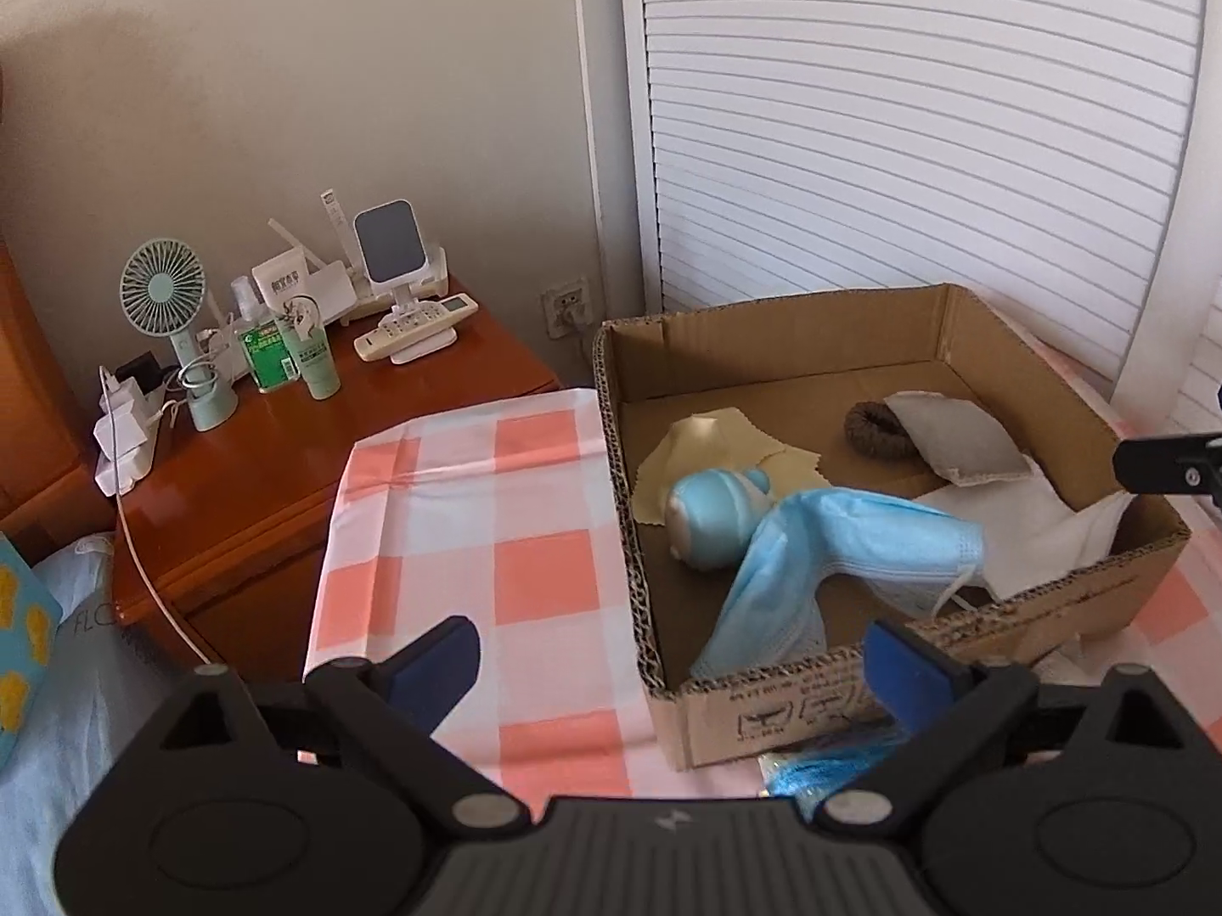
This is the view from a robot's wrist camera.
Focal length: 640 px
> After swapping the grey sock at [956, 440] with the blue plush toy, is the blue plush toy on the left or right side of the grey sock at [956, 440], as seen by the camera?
Right.
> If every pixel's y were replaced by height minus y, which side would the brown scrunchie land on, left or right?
Right.
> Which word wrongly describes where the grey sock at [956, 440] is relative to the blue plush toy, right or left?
Left.
